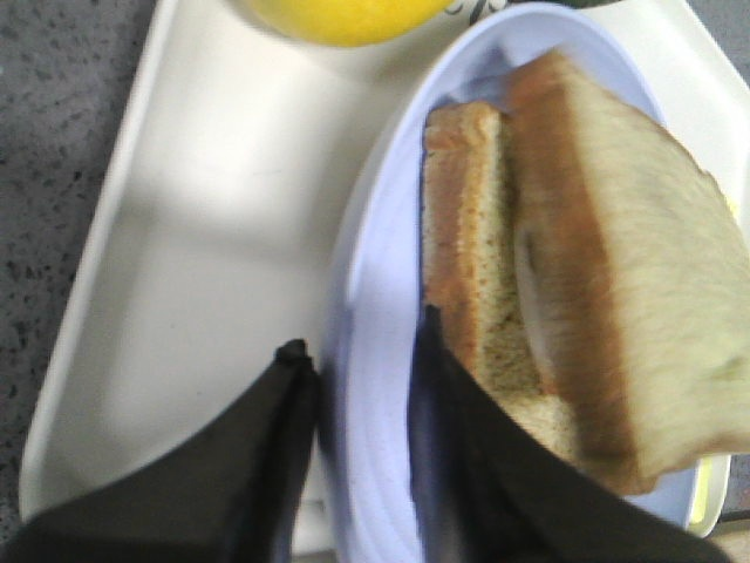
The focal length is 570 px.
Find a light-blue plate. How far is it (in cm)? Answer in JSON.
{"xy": [376, 258], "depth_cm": 16.4}
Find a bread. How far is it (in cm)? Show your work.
Pixel: (634, 264)
Edges: (624, 103), (643, 490)
Span in the image = √((643 - 624)² + (490 - 103)²) = 387 px
Real span ≈ 10.6 cm
Depth = focal length · real span / span in the image = 570 · 10.6 / 387 = 15.6 cm
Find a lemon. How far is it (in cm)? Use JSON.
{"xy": [329, 22], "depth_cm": 13.8}
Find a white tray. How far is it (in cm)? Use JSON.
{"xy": [251, 126], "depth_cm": 15.6}
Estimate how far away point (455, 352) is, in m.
0.16
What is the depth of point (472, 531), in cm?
8.1
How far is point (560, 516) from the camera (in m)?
0.07
